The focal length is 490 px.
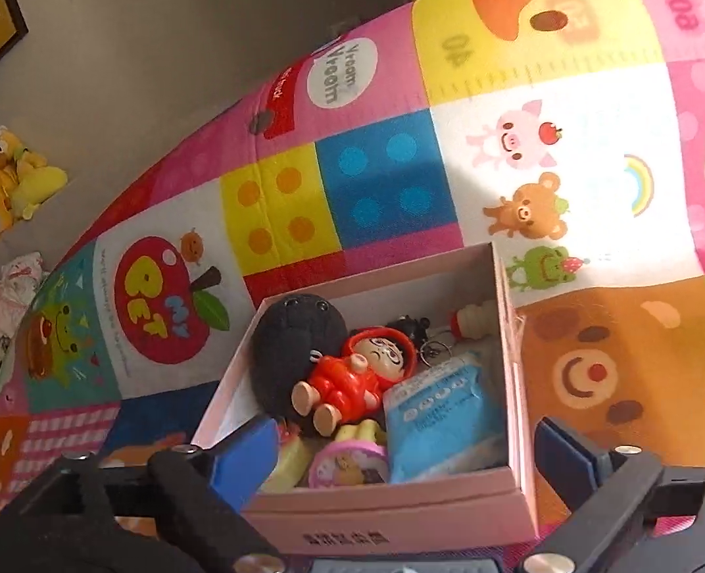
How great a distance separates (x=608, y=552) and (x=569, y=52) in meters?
0.38

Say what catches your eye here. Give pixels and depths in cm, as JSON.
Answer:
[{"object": "black plush toy", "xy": [293, 352], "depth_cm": 32.6}, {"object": "red doll", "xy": [356, 379], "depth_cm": 29.5}, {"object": "little keychain", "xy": [418, 333], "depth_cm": 36.1}, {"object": "small pink clock", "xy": [342, 464], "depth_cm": 25.1}, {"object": "box", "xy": [392, 520], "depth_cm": 22.5}, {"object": "blue packet", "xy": [441, 422], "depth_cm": 24.9}]

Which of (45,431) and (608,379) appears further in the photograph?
(45,431)

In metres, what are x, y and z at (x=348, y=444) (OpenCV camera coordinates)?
(-0.003, 0.085, 0.254)

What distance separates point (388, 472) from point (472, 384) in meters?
0.07

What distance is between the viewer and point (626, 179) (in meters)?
0.35

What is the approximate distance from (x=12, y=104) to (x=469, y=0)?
151.5 cm

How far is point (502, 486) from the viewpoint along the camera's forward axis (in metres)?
0.20

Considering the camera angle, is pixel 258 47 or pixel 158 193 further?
pixel 258 47

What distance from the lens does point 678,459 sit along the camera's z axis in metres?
0.21

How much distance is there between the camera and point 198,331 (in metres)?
0.47

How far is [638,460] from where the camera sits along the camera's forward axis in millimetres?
83

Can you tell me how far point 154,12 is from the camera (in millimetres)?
1085

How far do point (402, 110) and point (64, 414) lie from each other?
530 millimetres

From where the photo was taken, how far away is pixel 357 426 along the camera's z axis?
28.3 centimetres

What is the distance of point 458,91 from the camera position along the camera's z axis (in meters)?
0.36

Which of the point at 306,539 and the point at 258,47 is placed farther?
the point at 258,47

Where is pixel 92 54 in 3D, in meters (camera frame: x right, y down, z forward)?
(-0.756, -0.659, 1.143)
